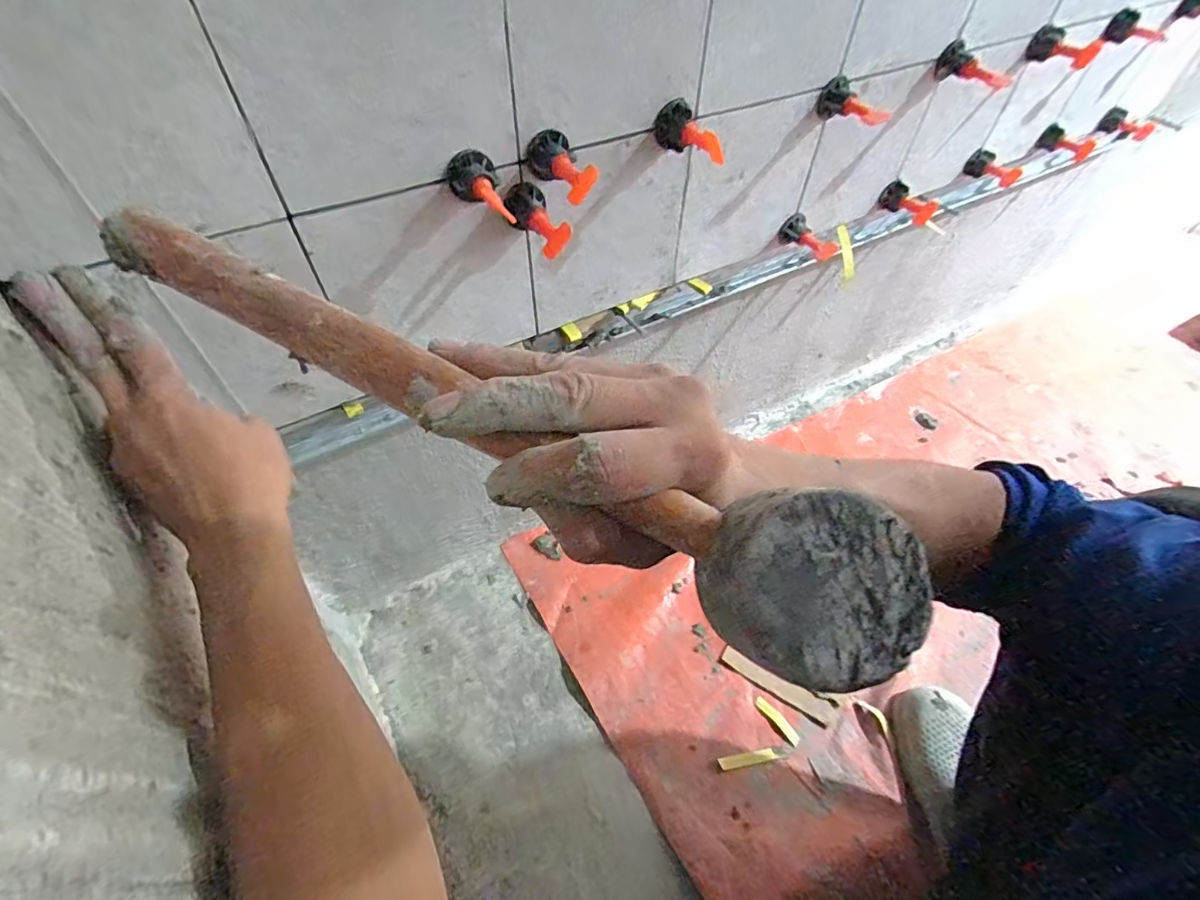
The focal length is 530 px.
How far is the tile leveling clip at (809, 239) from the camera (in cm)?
56.4
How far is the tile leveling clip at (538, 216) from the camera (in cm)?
37.5
